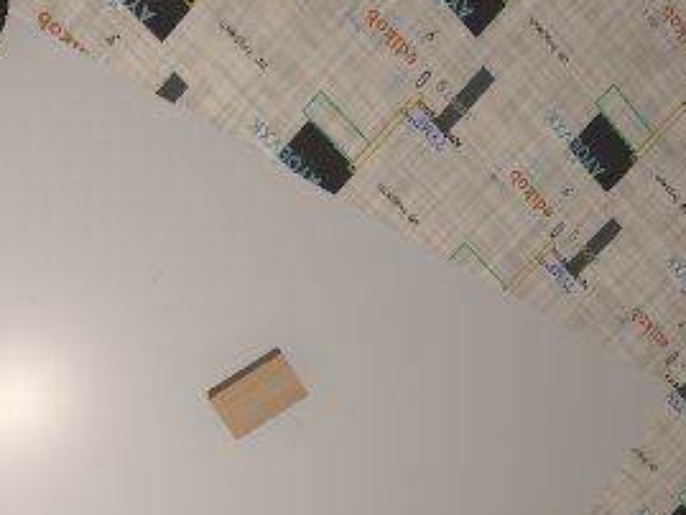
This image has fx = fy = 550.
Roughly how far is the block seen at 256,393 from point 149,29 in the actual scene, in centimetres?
27 cm

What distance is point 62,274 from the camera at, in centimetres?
38 cm

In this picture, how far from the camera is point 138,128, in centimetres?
40 cm

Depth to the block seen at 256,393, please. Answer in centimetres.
40 cm

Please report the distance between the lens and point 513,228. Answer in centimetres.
48 cm

